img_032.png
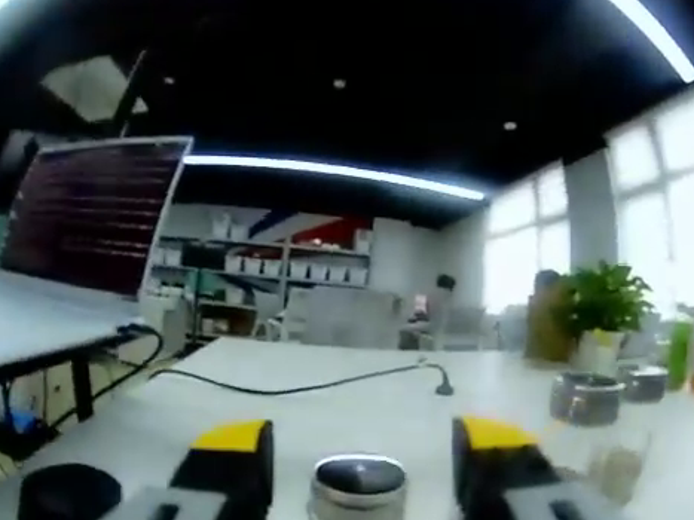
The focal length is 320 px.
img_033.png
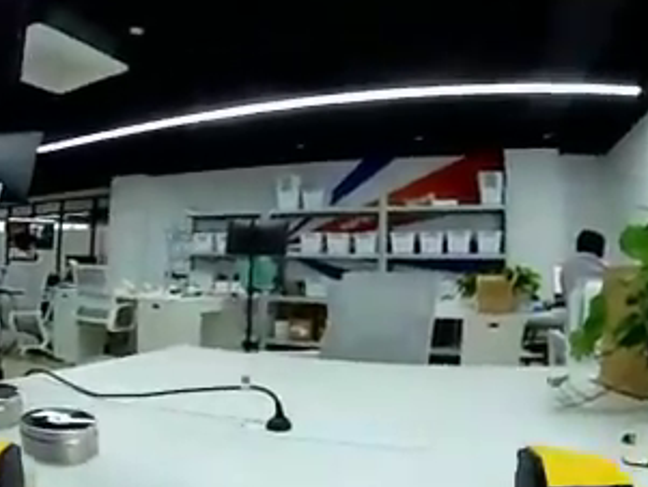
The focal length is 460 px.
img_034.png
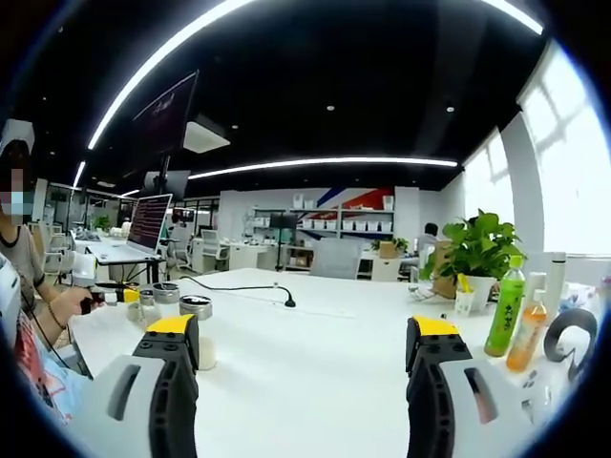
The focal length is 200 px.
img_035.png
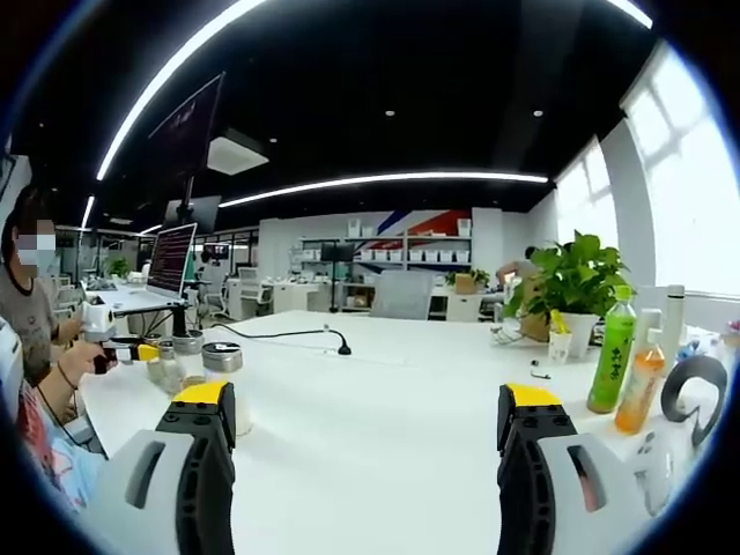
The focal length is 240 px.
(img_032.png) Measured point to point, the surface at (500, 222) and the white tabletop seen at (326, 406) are 429.9 cm apart.
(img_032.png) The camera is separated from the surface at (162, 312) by 305.8 cm.
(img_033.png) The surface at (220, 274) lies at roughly 575.2 cm from the camera.
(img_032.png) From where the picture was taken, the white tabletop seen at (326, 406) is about 44.1 cm away.
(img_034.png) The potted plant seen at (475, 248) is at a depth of 47.1 cm.
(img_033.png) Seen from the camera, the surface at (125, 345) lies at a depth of 388.3 cm.
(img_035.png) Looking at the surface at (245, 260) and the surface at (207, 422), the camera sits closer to the surface at (207, 422).
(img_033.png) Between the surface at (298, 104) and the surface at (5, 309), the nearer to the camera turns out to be the surface at (5, 309).
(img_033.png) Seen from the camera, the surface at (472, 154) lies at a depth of 520.6 cm.
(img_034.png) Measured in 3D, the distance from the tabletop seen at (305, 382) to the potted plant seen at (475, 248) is 62.1 cm.
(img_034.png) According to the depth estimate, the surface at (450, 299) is 65.2 cm from the camera.
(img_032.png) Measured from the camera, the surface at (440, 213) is 554.5 cm away.
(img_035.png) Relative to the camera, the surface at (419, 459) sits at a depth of 22.6 cm.
